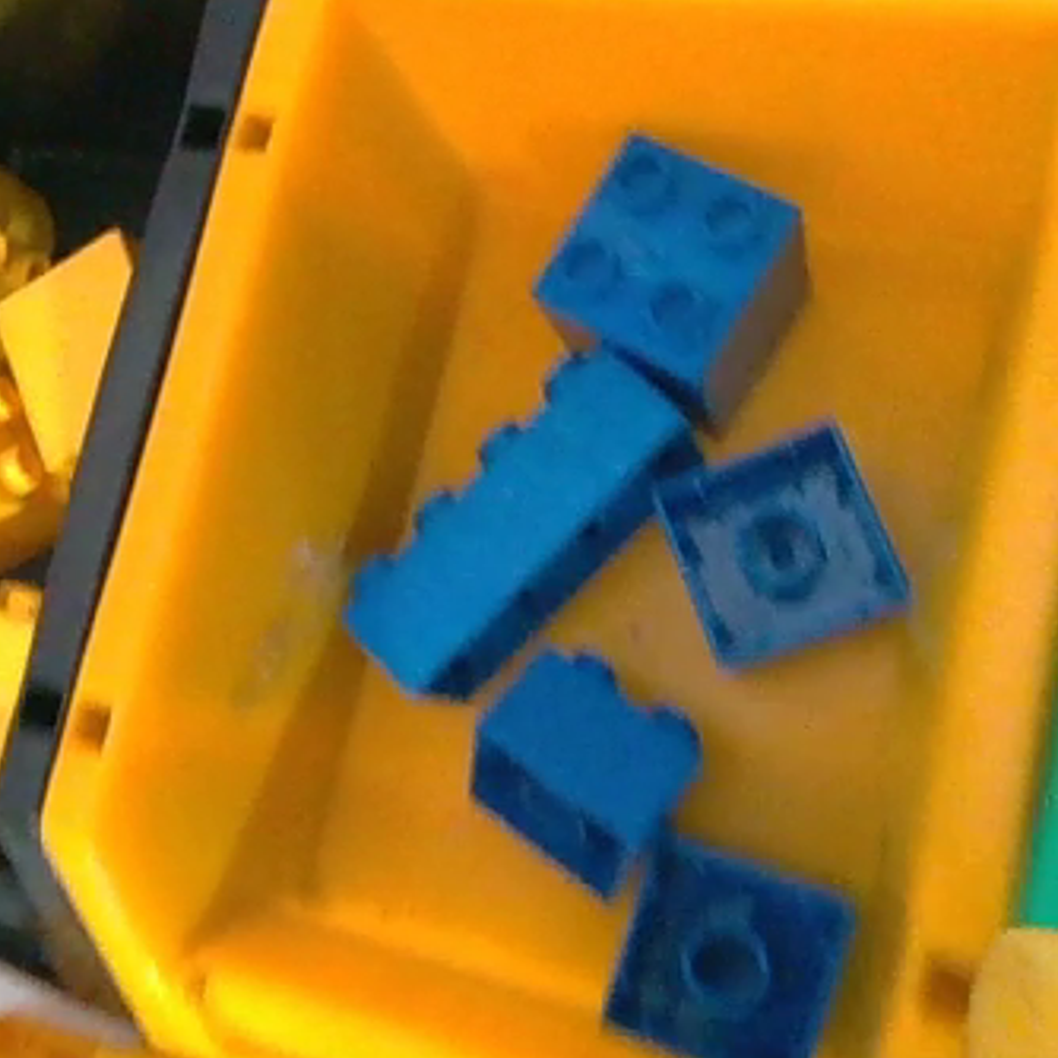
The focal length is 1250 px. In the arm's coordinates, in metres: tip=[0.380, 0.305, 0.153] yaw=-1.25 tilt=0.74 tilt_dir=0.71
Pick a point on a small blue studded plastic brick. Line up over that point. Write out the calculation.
Small blue studded plastic brick: at (736, 948)
Spot straight below the gripper: (658, 901)
Gap right in the picture ~ 0.011 m
Gap up in the picture ~ -0.007 m
Picture right, in the arm's axes = (cos(yaw), sin(yaw)) = (cos(-1.25), sin(-1.25)) = (0.315, -0.949)
Picture up, in the arm's axes = (-sin(yaw), cos(yaw)) = (0.949, 0.315)
Move = gap right * picture right + gap up * picture up = 0.011 * (0.315, -0.949) + (-0.007) * (0.949, 0.315) = (-0.003, -0.013) m
Goal = tip + move = (0.380, 0.305) + (-0.003, -0.013) = (0.377, 0.292) m
Length of the move = sqrt((-0.003)**2 + (-0.013)**2) = 0.013 m
Lined up before moving (within 0.02 m)? 0.013 < 0.02, so yes
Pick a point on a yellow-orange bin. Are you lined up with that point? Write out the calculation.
Yellow-orange bin: at (321, 926)
Spot straight below the gripper: (658, 901)
Gap right in the picture ~ -0.064 m
Gap up in the picture ~ -0.006 m
Picture right, in the arm's axes = (cos(yaw), sin(yaw)) = (cos(-1.25), sin(-1.25)) = (0.315, -0.949)
Picture up, in the arm's axes = (-sin(yaw), cos(yaw)) = (0.949, 0.315)
Move = gap right * picture right + gap up * picture up = -0.064 * (0.315, -0.949) + (-0.006) * (0.949, 0.315) = (-0.026, 0.059) m
Goal = tip + move = (0.380, 0.305) + (-0.026, 0.059) = (0.354, 0.364) m
Length of the move = sqrt((-0.026)**2 + 0.059**2) = 0.064 m
Lined up (within 0.02 m)? 0.064 >= 0.02, so no
